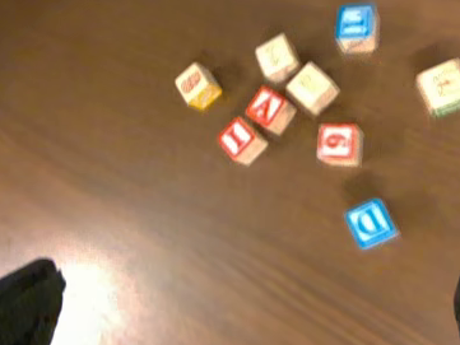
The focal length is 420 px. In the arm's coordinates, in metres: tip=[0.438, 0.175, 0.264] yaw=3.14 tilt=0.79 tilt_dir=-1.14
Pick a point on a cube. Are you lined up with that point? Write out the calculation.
Cube: pixel (445, 83)
Going straight down, the gripper lands at: (387, 257)
Gap right in the image ~ 0.058 m
Gap up in the image ~ 0.130 m
Image right, in the arm's axes = (cos(yaw), sin(yaw)) = (cos(3.14), sin(3.14)) = (-1.000, 0.002)
Image up, in the arm's axes = (-sin(yaw), cos(yaw)) = (-0.002, -1.000)
Move = gap right * image right + gap up * image up = 0.058 * (-1.000, 0.002) + 0.130 * (-0.002, -1.000) = (-0.058, -0.130) m
New position = tip + move = (0.438, 0.175) + (-0.058, -0.130) = (0.380, 0.045) m
Length of the move = sqrt((-0.058)**2 + (-0.130)**2) = 0.142 m
Lined up (within 0.02 m)? 0.142 >= 0.02, so no
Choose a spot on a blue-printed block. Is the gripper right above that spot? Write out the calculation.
Blue-printed block: pixel (375, 229)
Going straight down, the gripper lands at: (387, 257)
Gap right in the image ~ -0.003 m
Gap up in the image ~ 0.021 m
Image right, in the arm's axes = (cos(yaw), sin(yaw)) = (cos(3.14), sin(3.14)) = (-1.000, 0.002)
Image up, in the arm's axes = (-sin(yaw), cos(yaw)) = (-0.002, -1.000)
Move = gap right * image right + gap up * image up = -0.003 * (-1.000, 0.002) + 0.021 * (-0.002, -1.000) = (0.003, -0.021) m
New position = tip + move = (0.438, 0.175) + (0.003, -0.021) = (0.441, 0.154) m
Length of the move = sqrt(0.003**2 + (-0.021)**2) = 0.021 m
Lined up (within 0.02 m)? 0.021 >= 0.02, so no
